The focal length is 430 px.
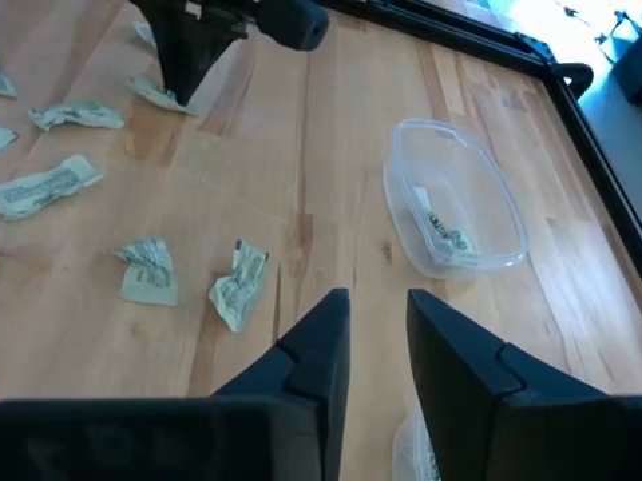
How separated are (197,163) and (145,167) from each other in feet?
0.121

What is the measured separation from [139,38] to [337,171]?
220mm

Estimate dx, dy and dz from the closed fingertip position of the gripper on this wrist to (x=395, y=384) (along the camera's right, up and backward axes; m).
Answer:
(0.031, -0.074, -0.167)

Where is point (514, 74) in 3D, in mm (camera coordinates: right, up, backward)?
(274, 236, -599)

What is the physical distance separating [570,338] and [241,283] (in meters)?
0.264

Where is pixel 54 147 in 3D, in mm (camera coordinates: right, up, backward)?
(-182, 64, -307)

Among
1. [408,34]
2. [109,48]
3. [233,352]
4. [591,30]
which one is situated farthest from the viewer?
[591,30]

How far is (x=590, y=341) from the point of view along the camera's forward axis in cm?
34.4

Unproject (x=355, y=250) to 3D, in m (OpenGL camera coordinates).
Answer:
(0.026, -0.007, -0.331)

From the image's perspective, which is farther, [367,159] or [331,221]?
[367,159]

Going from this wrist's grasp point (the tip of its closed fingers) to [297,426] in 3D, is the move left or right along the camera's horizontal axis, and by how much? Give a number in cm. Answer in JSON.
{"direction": "left", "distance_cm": 1.9}

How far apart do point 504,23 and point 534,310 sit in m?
0.518

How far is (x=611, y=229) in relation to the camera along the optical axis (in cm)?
44.6

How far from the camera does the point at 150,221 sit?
0.295 metres

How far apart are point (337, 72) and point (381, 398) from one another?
34.4cm

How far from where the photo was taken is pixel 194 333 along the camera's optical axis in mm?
260

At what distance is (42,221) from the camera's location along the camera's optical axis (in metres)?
0.274

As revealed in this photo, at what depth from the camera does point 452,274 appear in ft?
1.135

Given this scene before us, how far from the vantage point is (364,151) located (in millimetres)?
403

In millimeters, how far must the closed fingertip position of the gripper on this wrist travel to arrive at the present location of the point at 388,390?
182

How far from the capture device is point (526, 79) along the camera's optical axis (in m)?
0.602

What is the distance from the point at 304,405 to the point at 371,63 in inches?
19.90

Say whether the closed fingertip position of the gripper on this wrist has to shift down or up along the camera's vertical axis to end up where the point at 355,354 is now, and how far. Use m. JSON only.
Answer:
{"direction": "down", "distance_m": 0.056}

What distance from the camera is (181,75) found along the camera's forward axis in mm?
345

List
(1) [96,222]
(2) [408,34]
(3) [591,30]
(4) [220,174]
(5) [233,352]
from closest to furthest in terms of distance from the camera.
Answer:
(5) [233,352]
(1) [96,222]
(4) [220,174]
(2) [408,34]
(3) [591,30]

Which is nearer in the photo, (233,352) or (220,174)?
(233,352)

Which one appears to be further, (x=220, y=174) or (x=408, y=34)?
(x=408, y=34)
